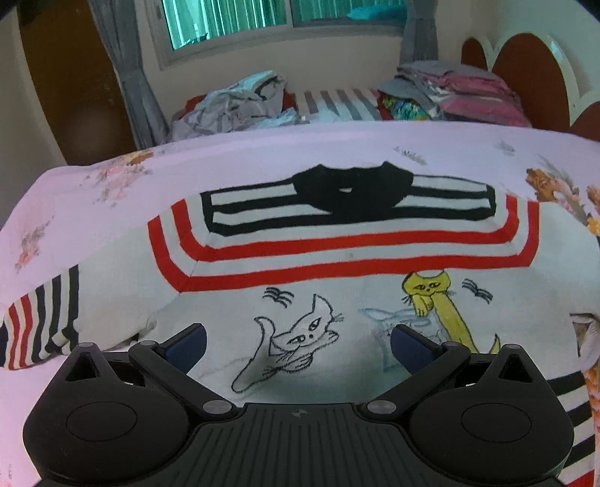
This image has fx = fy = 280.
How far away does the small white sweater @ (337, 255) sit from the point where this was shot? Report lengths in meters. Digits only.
0.279
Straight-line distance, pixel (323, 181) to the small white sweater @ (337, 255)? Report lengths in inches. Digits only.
5.0
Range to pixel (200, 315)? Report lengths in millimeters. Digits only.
248
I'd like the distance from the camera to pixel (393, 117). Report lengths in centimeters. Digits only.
115.1
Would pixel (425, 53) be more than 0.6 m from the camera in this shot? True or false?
True
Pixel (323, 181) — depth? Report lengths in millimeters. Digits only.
358
